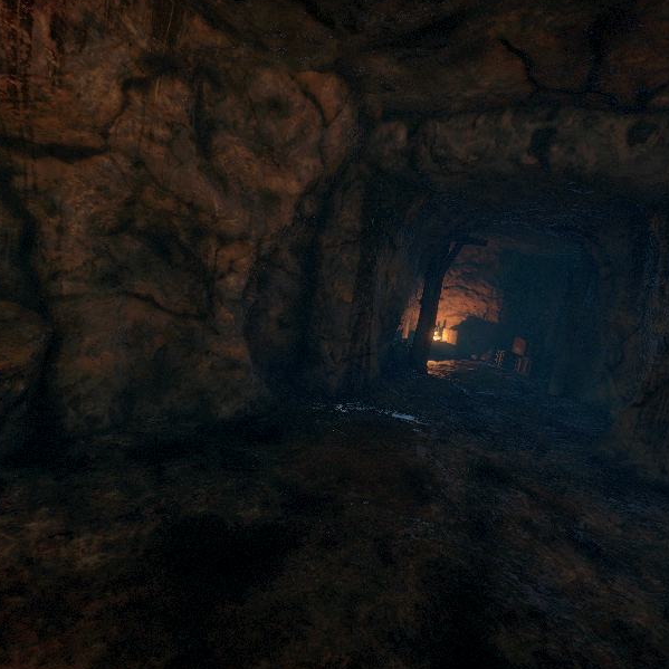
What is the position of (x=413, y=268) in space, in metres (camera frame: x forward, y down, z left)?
(9.72, -1.81, -2.18)

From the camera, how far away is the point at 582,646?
8.01ft

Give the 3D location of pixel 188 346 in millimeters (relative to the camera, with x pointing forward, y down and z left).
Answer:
(5445, 184, 2202)

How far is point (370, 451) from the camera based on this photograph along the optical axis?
4.69 m

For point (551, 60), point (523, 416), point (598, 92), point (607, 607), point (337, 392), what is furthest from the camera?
point (523, 416)

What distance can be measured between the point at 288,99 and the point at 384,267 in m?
3.89

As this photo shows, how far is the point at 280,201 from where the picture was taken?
6.09 m

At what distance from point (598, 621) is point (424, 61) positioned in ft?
19.5

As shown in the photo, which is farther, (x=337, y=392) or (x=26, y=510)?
(x=337, y=392)

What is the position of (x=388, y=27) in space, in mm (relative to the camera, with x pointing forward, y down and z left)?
(3629, -3200, -561)

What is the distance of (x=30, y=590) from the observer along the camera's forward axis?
2.35 meters

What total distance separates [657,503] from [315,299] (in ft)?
19.9

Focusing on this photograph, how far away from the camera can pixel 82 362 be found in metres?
4.16

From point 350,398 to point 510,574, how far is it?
4333mm

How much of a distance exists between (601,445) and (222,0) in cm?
798

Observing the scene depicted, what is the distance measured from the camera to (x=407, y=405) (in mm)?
7184

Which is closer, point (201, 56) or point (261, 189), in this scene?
point (201, 56)

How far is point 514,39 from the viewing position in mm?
3913

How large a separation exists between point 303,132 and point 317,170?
0.84m

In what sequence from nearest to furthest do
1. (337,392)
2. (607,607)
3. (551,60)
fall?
1. (607,607)
2. (551,60)
3. (337,392)

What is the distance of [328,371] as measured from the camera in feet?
23.8

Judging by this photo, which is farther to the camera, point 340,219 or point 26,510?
point 340,219

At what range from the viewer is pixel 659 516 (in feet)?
14.6
